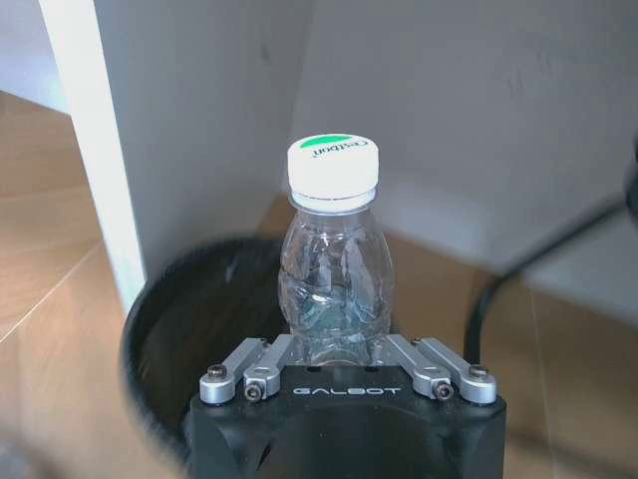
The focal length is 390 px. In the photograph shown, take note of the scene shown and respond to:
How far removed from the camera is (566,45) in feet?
1.761

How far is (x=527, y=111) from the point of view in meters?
0.602

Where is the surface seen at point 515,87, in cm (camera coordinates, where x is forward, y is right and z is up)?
(58.6, 30.6, 23.4)

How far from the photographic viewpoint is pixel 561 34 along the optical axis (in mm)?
531

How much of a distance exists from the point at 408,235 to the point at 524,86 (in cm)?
35.5

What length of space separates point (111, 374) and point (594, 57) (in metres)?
0.805

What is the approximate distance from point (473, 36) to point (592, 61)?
0.547 ft

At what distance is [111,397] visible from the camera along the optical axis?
519mm

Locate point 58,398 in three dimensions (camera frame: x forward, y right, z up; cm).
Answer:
(50.6, -33.5, -20.6)

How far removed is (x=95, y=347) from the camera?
1.849ft

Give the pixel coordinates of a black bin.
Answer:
[188,318]

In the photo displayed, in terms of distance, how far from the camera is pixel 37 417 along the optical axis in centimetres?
48.6

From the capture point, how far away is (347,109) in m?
0.684

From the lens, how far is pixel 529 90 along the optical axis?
1.909 feet
